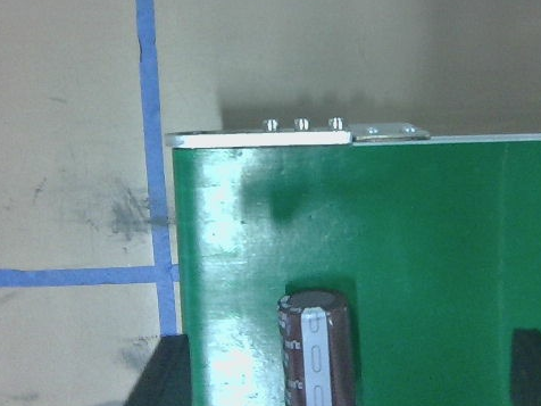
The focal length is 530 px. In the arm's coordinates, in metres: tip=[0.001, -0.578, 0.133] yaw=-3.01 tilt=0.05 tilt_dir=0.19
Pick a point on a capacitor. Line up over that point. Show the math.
Capacitor: pixel (318, 366)
Where the gripper would land: (342, 266)
Offset right in the picture: about -0.011 m
Offset up in the picture: about -0.043 m
Picture right, in the arm's axes = (cos(yaw), sin(yaw)) = (cos(-3.01), sin(-3.01)) = (-0.991, -0.131)
Picture up, in the arm's axes = (-sin(yaw), cos(yaw)) = (0.131, -0.991)
Move = offset right * picture right + offset up * picture up = -0.011 * (-0.991, -0.131) + (-0.043) * (0.131, -0.991) = (0.005, 0.044) m
Goal = tip + move = (0.001, -0.578) + (0.005, 0.044) = (0.006, -0.534) m
Distance to move = sqrt(0.005^2 + 0.044^2) = 0.044 m
Lined up to begin with (within 0.02 m)? 0.044 >= 0.02, so no
